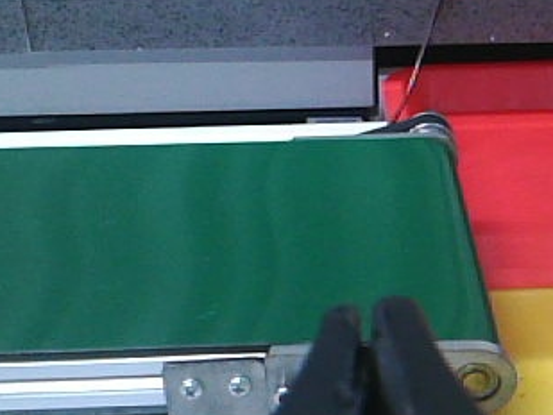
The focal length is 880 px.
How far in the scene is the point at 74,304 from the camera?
324 mm

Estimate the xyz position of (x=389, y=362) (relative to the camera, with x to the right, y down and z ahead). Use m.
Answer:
(0.012, 0.017, 0.095)

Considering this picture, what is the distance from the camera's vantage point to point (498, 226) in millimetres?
467

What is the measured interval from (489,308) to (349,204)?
85 millimetres

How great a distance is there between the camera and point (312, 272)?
13.00 inches

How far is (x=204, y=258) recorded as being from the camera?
13.50 inches

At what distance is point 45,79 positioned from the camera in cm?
60.0

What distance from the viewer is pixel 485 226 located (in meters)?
0.468

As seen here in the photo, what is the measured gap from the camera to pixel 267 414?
30.0cm

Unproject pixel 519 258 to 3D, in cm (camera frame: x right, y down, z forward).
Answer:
(12.3, 2.6, 44.0)

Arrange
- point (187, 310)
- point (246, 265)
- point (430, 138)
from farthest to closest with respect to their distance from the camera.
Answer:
point (430, 138) > point (246, 265) > point (187, 310)

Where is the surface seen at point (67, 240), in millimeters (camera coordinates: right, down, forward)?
(-82, 12, 360)

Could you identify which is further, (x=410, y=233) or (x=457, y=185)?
(x=457, y=185)

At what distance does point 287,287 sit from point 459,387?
23.4 cm

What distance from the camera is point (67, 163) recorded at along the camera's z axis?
1.367 feet

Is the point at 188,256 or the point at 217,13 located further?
the point at 217,13

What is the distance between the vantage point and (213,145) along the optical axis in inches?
16.59

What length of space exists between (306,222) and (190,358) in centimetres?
8.6

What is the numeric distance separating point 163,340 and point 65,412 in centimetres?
4.0

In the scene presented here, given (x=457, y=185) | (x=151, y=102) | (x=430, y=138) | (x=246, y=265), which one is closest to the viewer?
(x=246, y=265)

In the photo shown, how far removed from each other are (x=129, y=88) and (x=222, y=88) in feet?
0.204

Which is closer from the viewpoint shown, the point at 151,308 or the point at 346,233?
the point at 151,308

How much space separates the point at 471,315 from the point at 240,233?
0.102 metres
